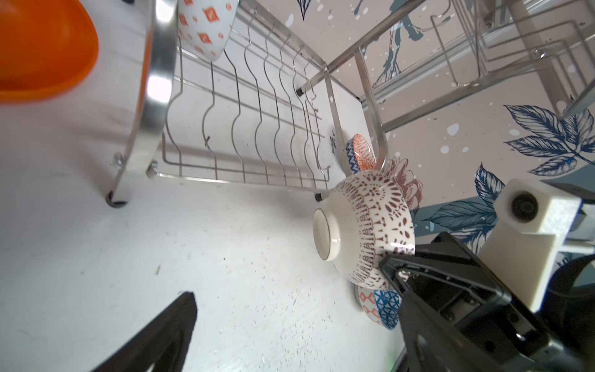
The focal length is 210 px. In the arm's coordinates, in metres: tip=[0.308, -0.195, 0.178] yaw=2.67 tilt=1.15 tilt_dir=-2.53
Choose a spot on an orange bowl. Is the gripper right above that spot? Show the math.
Orange bowl: at (48, 35)
Where the gripper would land: (165, 300)
Gap right in the picture ≈ -0.138 m
Gap up in the picture ≈ 0.171 m
Picture right, in the arm's axes = (cos(yaw), sin(yaw)) = (cos(2.67), sin(2.67)) = (-0.891, 0.454)
Picture up, in the arm's axes = (-sin(yaw), cos(yaw)) = (-0.454, -0.891)
Move = gap right * picture right + gap up * picture up = -0.138 * (-0.891, 0.454) + 0.171 * (-0.454, -0.891) = (0.045, -0.215) m
Target = tip + move = (0.308, -0.195) + (0.045, -0.215) = (0.353, -0.410) m
Length of the move = sqrt(0.045^2 + (-0.215)^2) = 0.220 m
Lined up (within 0.02 m)? 0.220 >= 0.02, so no
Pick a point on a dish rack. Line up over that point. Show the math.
Dish rack: at (234, 157)
Where the gripper would land: (165, 300)
Gap right in the picture ≈ 0.045 m
Gap up in the picture ≈ 0.165 m
Picture right, in the arm's axes = (cos(yaw), sin(yaw)) = (cos(2.67), sin(2.67)) = (-0.891, 0.454)
Picture up, in the arm's axes = (-sin(yaw), cos(yaw)) = (-0.454, -0.891)
Move = gap right * picture right + gap up * picture up = 0.045 * (-0.891, 0.454) + 0.165 * (-0.454, -0.891) = (-0.115, -0.127) m
Target = tip + move = (0.308, -0.195) + (-0.115, -0.127) = (0.193, -0.322) m
Length of the move = sqrt((-0.115)^2 + (-0.127)^2) = 0.171 m
Lined up before the move (within 0.02 m)? 0.171 >= 0.02, so no
